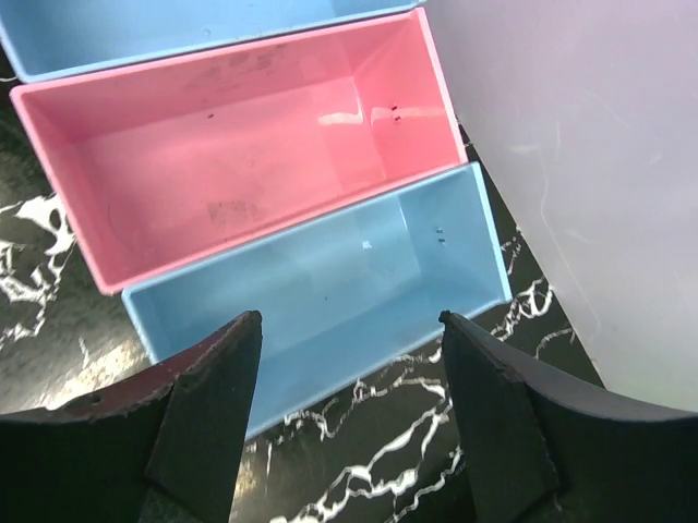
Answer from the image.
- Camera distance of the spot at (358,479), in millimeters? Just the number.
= 272
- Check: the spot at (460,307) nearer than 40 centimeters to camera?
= yes
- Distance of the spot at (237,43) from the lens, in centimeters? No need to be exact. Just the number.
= 17
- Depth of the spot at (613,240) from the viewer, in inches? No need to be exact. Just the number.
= 10
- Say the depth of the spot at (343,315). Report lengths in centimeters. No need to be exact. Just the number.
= 26
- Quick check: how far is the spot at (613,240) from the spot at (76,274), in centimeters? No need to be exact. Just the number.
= 31
